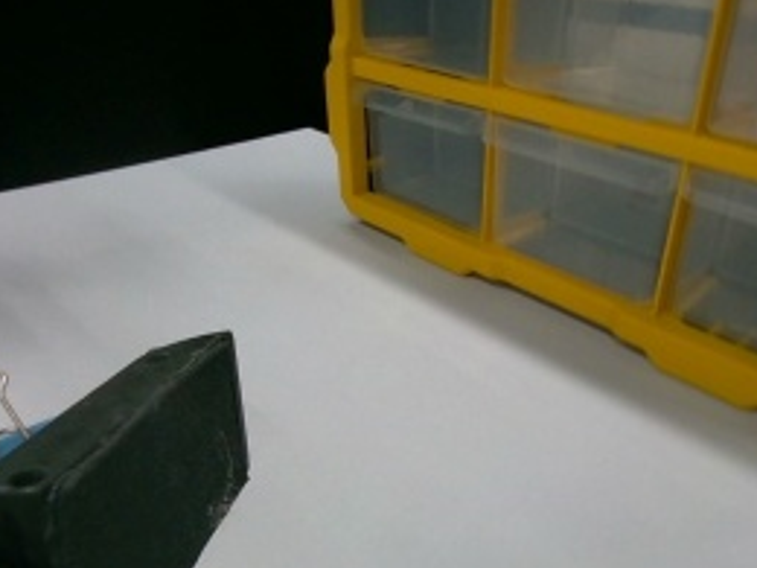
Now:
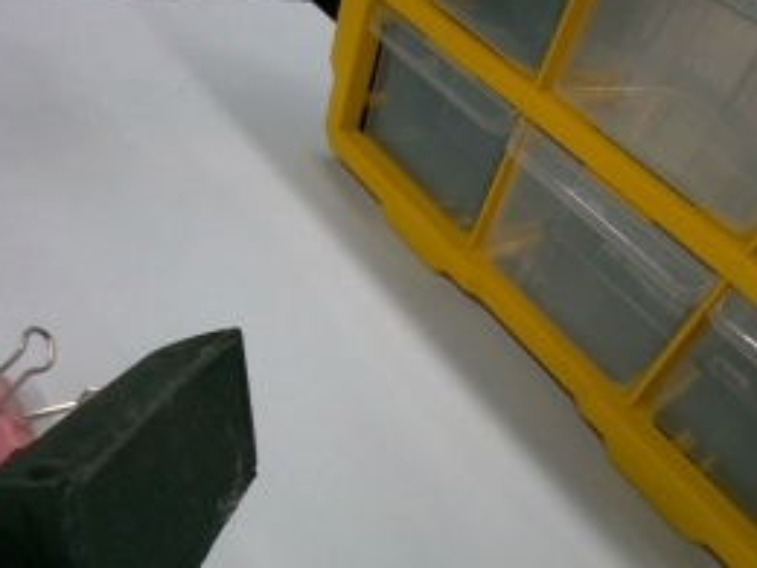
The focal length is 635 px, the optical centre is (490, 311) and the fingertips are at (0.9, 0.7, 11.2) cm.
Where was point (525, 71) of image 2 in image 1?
[478, 78]
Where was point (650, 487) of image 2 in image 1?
[702, 378]
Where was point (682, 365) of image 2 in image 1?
[691, 262]
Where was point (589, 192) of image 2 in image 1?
[560, 146]
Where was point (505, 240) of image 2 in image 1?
[512, 229]
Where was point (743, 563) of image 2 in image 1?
out of view
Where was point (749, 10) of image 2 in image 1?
out of view
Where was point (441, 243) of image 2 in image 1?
[460, 248]
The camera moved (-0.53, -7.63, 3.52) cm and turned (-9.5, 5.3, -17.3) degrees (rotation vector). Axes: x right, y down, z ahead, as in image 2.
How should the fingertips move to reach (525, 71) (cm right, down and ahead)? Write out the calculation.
Same point in image 1: (478, 78)
Lens distortion: small
With the camera's turn undone = (478, 78) rotated by (9.5, -5.3, 17.3) degrees = (509, -51)
Shift in y = -51 - 71 = -122 px
Pixels from centre = -51 - 311 = -362 px
Depth = (focal length × move down - pixels from centre × move ahead) / shift = (635 × (-7.63) - (-362) × 3.52) / (-122) = (-4845.05 - (-1274.24)) / (-122) = -3570.81 / (-122) = 29.3 cm
Right of the camera = (x - centre x) × depth / focal length = (525 - 490) × 29.3 / 635 = 1.6 cm
Down from the camera = (y - centre y) × depth / focal length = (71 - 311) × 29.3 / 635 = -11.1 cm
From the fingertips = (right, down, depth) - fingertips = (1.6, -11.1, 29.3) - (0.9, 0.7, 11.2) = (0.7, -11.8, 18.1) cm
Between the fingers? no
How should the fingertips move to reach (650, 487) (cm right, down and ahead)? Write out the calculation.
Same point in image 1: (702, 378)
Lens distortion: small
With the camera's turn undone = (702, 378) rotated by (9.5, -5.3, 17.3) degrees = (625, 323)
Shift in y = 323 - 487 = -164 px
Pixels from centre = 323 - 311 = 12 px
Depth = (focal length × move down - pixels from centre × move ahead) / shift = (635 × (-7.63) - 12 × 3.52) / (-164) = (-4845.05 - 42.24) / (-164) = -4887.29 / (-164) = 29.8 cm
Right of the camera = (x - centre x) × depth / focal length = (650 - 490) × 29.8 / 635 = 7.5 cm
Down from the camera = (y - centre y) × depth / focal length = (487 - 311) × 29.8 / 635 = 8.3 cm
From the fingertips = (right, down, depth) - fingertips = (7.5, 8.3, 29.8) - (0.9, 0.7, 11.2) = (6.6, 7.6, 18.6) cm
Between the fingers? no
